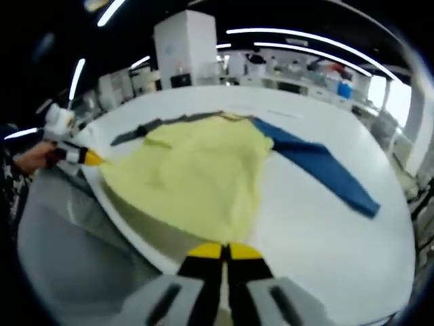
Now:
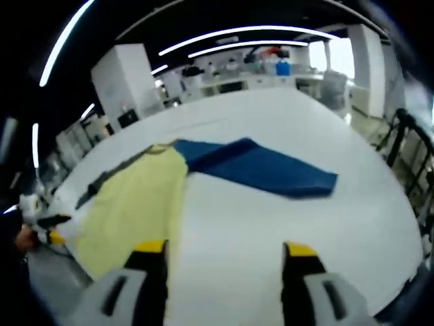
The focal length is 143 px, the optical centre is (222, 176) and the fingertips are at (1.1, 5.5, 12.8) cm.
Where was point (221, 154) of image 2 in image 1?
[299, 147]
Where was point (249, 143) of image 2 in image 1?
[323, 149]
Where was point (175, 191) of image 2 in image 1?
[257, 162]
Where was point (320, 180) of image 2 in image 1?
[370, 204]
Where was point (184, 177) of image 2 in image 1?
[269, 153]
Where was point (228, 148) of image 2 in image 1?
[306, 145]
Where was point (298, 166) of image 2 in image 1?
[357, 185]
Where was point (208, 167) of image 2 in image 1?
[287, 153]
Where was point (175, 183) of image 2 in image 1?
[256, 155]
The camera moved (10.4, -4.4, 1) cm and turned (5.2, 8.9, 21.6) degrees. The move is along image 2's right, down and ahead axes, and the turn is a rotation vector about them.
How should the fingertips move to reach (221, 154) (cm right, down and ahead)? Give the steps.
Same point in image 1: (299, 147)
Lens distortion: too large to triangulate
Depth ≈ 29.7 cm
Right of the camera = (x - centre x) · depth / focal length = (221 - 222) · 29.7 / 143 = -0.2 cm
Down from the camera = (y - centre y) · depth / focal length = (154 - 176) · 29.7 / 143 = -4.6 cm
From the fingertips = (right, down, depth) - fingertips = (-0.2, -4.6, 29.7) - (1.1, 5.5, 12.8) = (-1.3, -10.1, 16.9) cm
Between the fingers? no
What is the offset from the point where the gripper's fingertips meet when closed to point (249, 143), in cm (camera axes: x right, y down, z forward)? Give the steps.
Same point in image 1: (323, 149)
Lens distortion: too large to triangulate
Depth ≈ 30.1 cm
Right of the camera ≈ 5.8 cm
Down from the camera ≈ -7.2 cm
From the fingertips = (right, down, depth) - fingertips = (5.8, -7.2, 30.1) - (1.1, 5.5, 12.8) = (4.7, -12.7, 17.3) cm
Between the fingers? no
